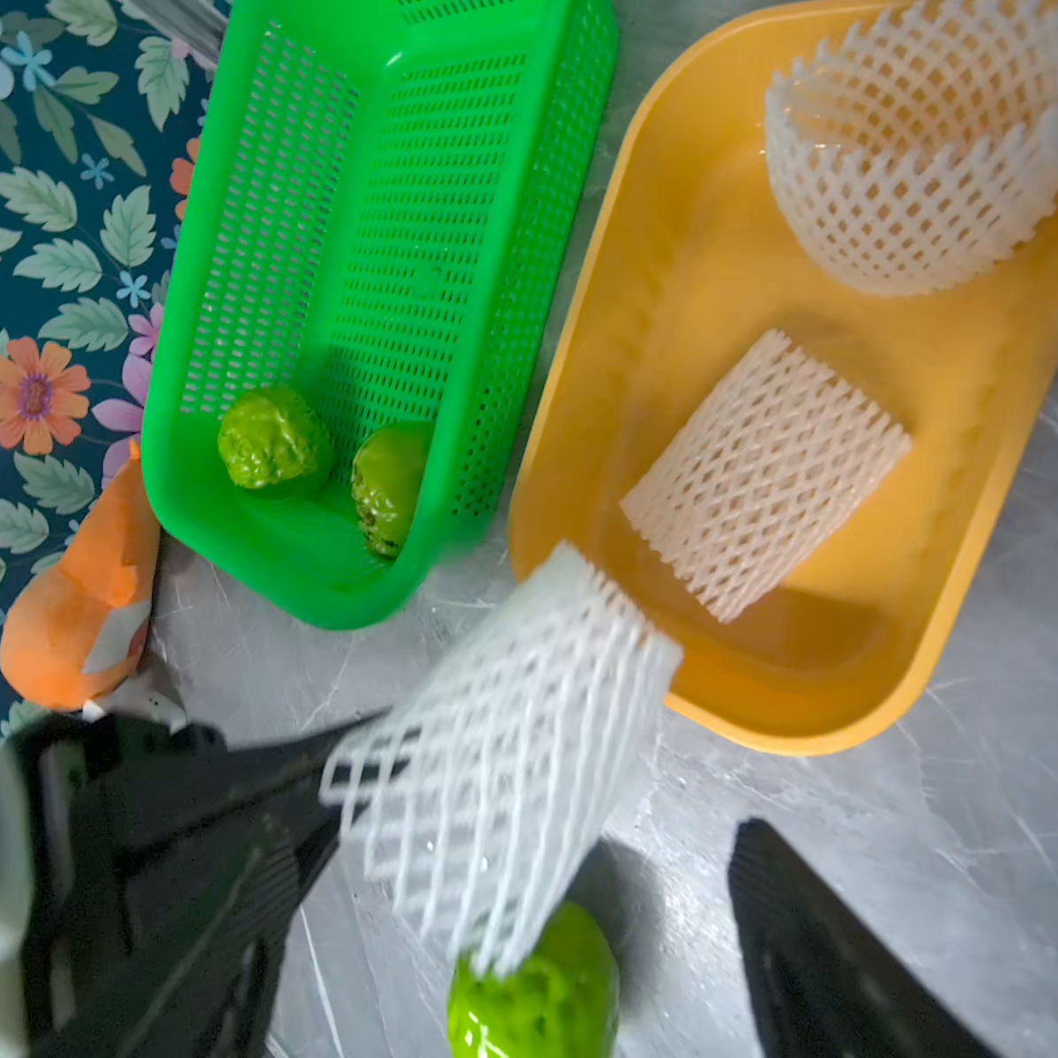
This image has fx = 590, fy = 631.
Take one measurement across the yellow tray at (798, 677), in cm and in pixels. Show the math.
Real size ≈ 16.2 cm
Edges: (592, 244), (1036, 417)
Apparent size = √((1036 − 592)² + (417 − 244)²) = 477 px
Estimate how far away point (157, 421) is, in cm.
39.1
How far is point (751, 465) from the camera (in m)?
0.24
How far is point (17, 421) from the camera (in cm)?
58.1
